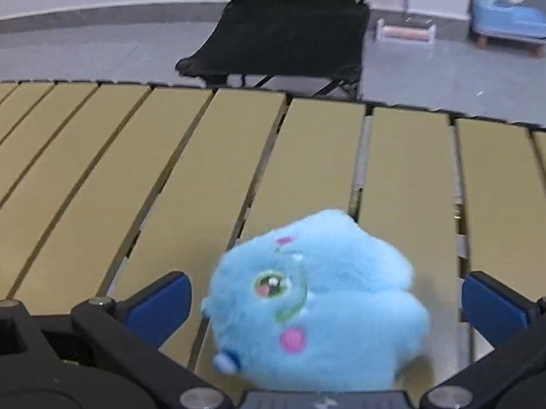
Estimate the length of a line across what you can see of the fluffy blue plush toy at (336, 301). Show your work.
Real size ≈ 8.8 cm
Opposite edges: (202, 301), (420, 301)
Size in pixels = 420 - 202 = 218 px
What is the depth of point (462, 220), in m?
0.23
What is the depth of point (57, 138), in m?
0.28
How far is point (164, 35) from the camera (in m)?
1.52
